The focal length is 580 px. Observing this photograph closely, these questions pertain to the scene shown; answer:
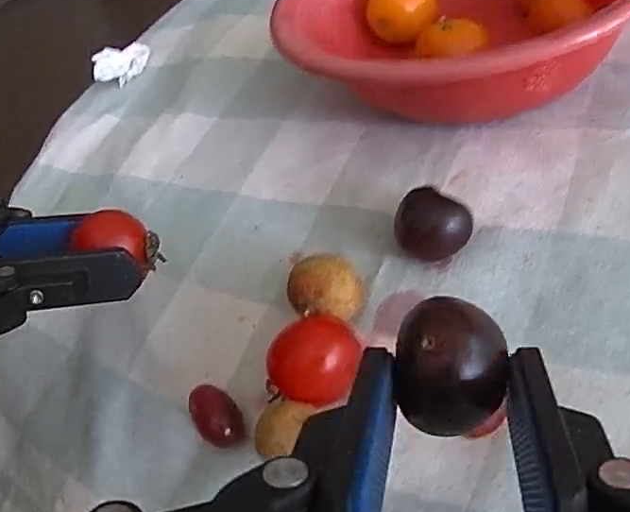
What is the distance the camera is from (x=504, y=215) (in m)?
0.221

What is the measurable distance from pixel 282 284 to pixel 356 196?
52 millimetres

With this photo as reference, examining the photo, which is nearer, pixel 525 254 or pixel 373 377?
pixel 373 377

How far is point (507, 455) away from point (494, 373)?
0.243 ft

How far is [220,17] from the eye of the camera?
43.3 cm

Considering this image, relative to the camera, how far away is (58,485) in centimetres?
23.3

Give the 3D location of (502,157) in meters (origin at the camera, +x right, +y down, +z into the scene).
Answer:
(0.080, -0.043, 0.239)

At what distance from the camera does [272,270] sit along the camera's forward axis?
0.847 ft

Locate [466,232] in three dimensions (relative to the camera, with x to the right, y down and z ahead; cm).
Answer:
(5.6, -0.9, 21.1)

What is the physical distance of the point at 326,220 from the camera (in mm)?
262

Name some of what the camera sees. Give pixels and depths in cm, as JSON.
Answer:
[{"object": "dark plum", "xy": [451, 366], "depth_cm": 10.9}]

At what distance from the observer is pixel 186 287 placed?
0.899 ft

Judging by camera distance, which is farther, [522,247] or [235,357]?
[235,357]

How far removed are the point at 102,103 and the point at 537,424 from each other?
43.2cm

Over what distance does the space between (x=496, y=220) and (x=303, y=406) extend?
105 millimetres

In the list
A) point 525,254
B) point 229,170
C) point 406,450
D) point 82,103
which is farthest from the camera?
point 82,103

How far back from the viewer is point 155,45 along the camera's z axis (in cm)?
46.3

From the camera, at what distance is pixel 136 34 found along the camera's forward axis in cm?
192.7
